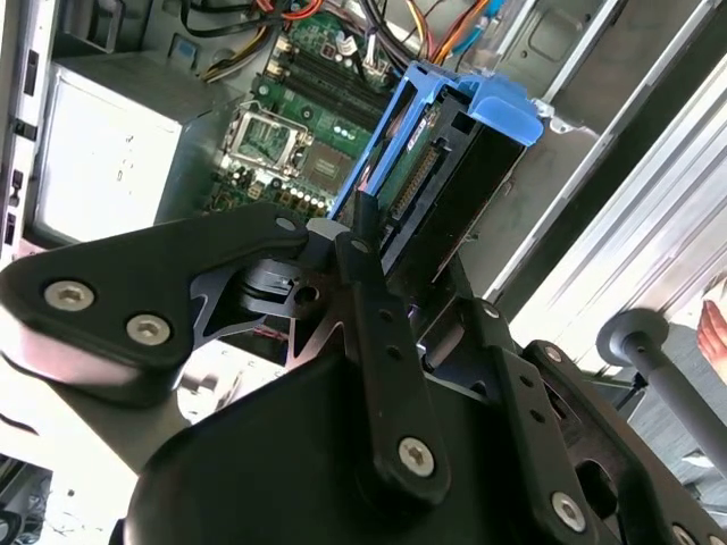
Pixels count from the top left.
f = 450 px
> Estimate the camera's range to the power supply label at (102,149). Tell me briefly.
The power supply label at (102,149) appears at a camera distance of 289 mm.
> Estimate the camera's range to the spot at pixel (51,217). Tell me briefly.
The spot at pixel (51,217) appears at a camera distance of 314 mm.
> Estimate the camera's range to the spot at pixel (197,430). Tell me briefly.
The spot at pixel (197,430) appears at a camera distance of 62 mm.
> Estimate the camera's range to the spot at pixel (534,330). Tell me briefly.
The spot at pixel (534,330) appears at a camera distance of 532 mm.
